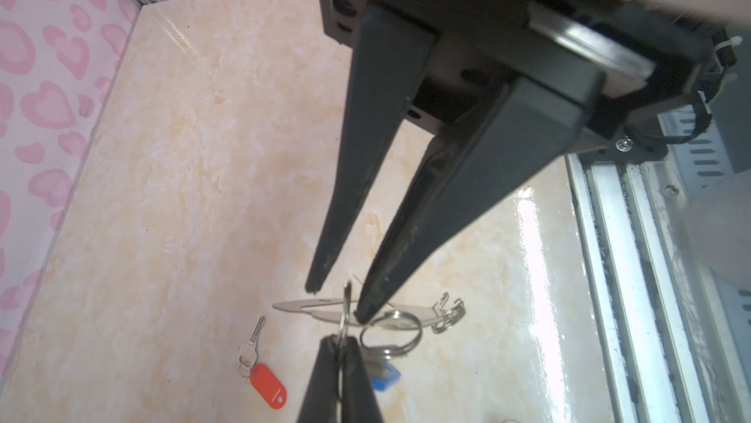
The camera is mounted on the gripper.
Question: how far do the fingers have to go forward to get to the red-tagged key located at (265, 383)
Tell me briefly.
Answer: The red-tagged key located at (265, 383): 133 mm.

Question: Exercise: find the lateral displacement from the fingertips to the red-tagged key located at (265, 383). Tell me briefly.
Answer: 74 mm to the left, more or less.

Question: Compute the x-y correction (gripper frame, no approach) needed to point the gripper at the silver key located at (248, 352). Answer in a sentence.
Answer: In the end effector's frame, pointing the fingers straight at the silver key located at (248, 352) calls for a shift of 98 mm to the left and 220 mm down.

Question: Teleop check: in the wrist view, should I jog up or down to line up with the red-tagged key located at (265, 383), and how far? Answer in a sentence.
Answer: The red-tagged key located at (265, 383) is 232 mm down.

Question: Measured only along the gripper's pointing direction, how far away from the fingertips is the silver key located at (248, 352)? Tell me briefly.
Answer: Roughly 159 mm.

